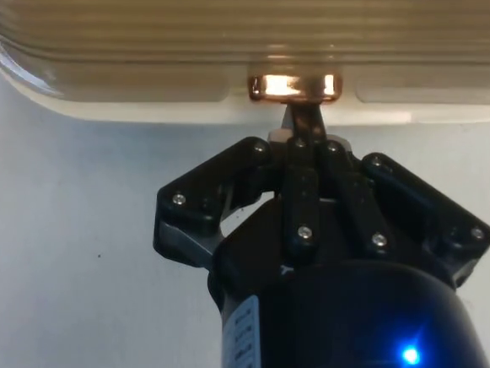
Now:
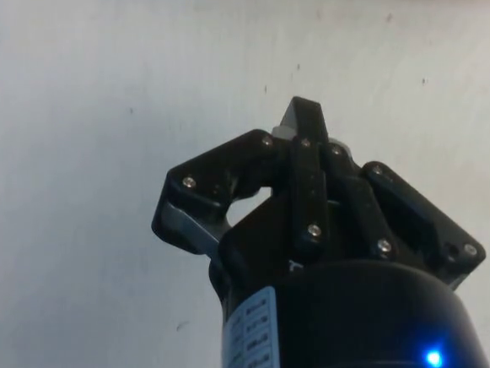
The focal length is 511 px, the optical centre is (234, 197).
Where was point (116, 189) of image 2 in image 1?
[93, 323]
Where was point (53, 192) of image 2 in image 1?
[37, 329]
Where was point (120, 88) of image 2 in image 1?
[90, 238]
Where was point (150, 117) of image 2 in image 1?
[118, 261]
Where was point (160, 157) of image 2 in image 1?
[130, 293]
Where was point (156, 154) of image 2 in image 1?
[126, 292]
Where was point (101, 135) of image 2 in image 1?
[76, 278]
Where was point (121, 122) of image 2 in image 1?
[93, 267]
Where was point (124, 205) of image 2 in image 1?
[101, 337]
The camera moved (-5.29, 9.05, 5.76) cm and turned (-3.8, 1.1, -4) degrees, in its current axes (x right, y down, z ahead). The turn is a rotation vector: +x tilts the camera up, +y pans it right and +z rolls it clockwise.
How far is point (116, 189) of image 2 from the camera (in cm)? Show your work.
Same point in image 1: (93, 323)
Lens distortion: small
Corrected for the turn = (93, 323) rotated by (3.8, -1.1, 4) degrees = (77, 278)
Disparity in y = 278 − 189 = 89 px
Pixels from centre = 278 − 197 = 81 px
Depth = (focal length × move down − pixels from centre × move ahead) ÷ disparity = (511 × 9.05 − 81 × 5.76) ÷ 89 = (4624.55 − 466.56) ÷ 89 = 4157.99 ÷ 89 = 46.7 cm
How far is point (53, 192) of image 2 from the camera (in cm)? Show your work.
Same point in image 1: (37, 329)
Lens distortion: small
Corrected for the turn = (37, 329) rotated by (3.8, -1.1, 4) degrees = (21, 280)
Disparity in y = 280 − 192 = 88 px
Pixels from centre = 280 − 197 = 83 px
Depth = (focal length × move down − pixels from centre × move ahead) ÷ disparity = (511 × 9.05 − 83 × 5.76) ÷ 88 = (4624.55 − 478.08) ÷ 88 = 4146.47 ÷ 88 = 47.1 cm
